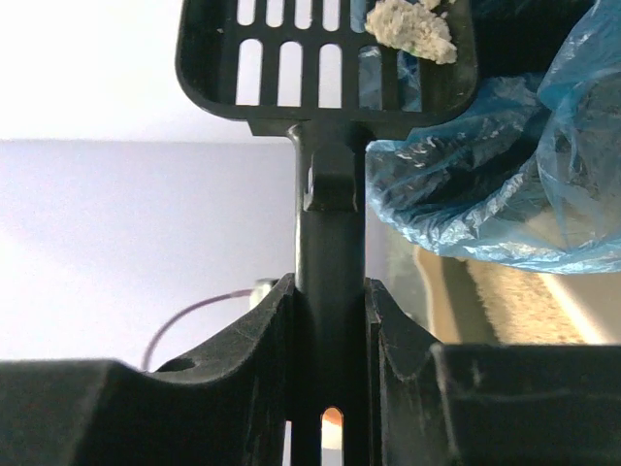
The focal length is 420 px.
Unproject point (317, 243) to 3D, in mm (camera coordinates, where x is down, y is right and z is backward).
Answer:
(3, 2, -127)

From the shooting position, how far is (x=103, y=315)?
0.884 metres

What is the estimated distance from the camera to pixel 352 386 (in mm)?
119

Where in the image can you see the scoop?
(323,59)

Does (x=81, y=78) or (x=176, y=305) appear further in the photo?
(x=176, y=305)

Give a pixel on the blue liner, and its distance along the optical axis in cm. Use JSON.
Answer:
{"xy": [595, 146], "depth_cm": 9.4}

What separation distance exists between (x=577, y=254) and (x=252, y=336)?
0.092m

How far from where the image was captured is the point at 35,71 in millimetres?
663

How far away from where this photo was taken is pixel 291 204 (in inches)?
38.89

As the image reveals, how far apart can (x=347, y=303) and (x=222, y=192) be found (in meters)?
0.870

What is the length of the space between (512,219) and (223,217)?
86.8cm

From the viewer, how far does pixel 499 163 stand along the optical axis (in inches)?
8.05

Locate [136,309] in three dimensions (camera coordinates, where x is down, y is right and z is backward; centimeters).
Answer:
(15.5, -35.2, -89.5)

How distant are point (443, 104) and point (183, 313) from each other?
0.832 metres

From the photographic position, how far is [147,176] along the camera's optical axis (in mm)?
939

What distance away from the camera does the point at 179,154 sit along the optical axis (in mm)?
957

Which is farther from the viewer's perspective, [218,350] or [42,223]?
[42,223]

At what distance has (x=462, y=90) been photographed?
142mm

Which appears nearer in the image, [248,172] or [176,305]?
[176,305]
